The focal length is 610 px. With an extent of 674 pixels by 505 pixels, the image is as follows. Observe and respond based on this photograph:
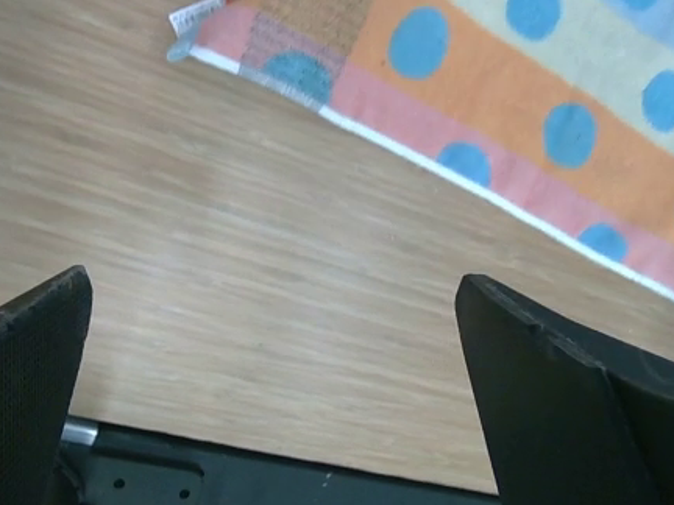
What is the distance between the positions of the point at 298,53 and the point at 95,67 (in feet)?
0.364

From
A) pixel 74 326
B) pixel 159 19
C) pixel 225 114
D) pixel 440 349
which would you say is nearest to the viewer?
pixel 74 326

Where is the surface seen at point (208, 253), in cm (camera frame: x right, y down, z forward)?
(-7.6, 0.0, 36.0)

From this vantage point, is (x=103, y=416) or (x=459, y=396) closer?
(x=103, y=416)

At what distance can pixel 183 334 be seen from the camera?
36.4 cm

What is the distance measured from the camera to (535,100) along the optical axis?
0.416 metres

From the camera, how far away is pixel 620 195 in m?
0.459

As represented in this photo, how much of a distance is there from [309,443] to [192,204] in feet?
0.578

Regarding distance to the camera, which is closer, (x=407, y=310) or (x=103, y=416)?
(x=103, y=416)

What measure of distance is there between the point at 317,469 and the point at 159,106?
0.833 ft

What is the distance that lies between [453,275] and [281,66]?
0.184m

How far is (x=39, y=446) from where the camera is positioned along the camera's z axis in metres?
0.115

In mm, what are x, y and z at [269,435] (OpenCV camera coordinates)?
(-44, 117, 398)

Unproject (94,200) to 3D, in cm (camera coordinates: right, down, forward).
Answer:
(-13.5, -2.9, 33.0)

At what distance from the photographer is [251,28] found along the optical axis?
1.049ft

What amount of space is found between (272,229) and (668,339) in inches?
13.30

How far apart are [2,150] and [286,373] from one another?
21.2cm

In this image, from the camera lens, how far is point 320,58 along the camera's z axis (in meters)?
0.342

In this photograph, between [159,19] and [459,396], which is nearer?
[159,19]

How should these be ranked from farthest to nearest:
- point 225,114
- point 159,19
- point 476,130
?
1. point 476,130
2. point 225,114
3. point 159,19

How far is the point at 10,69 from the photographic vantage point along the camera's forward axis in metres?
0.302

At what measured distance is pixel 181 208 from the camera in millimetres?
348

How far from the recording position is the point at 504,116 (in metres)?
0.410
